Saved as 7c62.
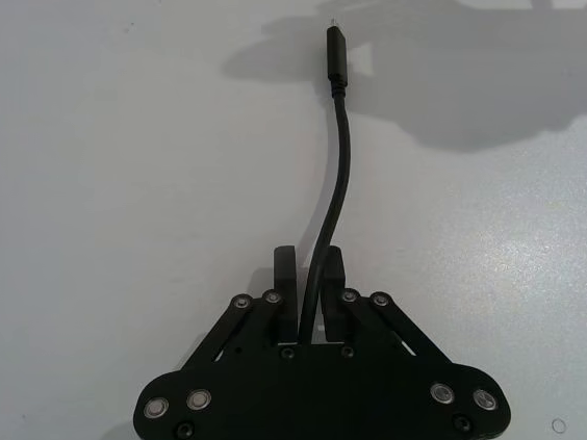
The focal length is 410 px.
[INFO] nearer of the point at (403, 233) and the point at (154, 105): the point at (403, 233)
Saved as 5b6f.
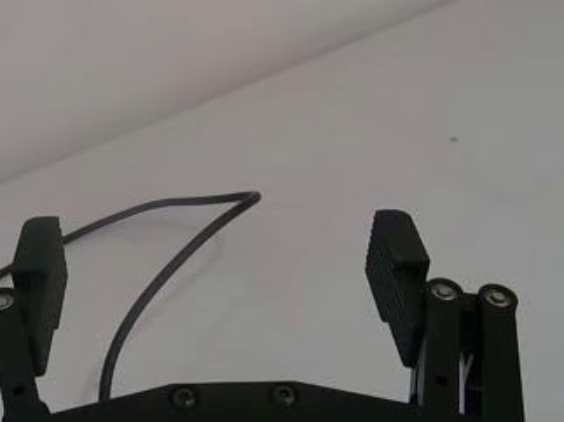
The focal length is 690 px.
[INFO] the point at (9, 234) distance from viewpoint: 48.5 cm
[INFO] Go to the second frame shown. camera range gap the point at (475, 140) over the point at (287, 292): 8.8 cm
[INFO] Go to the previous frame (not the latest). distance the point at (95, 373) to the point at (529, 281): 19.8 cm
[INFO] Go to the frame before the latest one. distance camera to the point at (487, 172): 19.6 cm
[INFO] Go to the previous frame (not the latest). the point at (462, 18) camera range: 22.5 cm
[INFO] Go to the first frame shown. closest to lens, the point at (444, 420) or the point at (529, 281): the point at (444, 420)
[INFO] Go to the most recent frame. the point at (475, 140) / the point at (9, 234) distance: 34.1 cm
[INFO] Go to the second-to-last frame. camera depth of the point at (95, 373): 18.2 cm
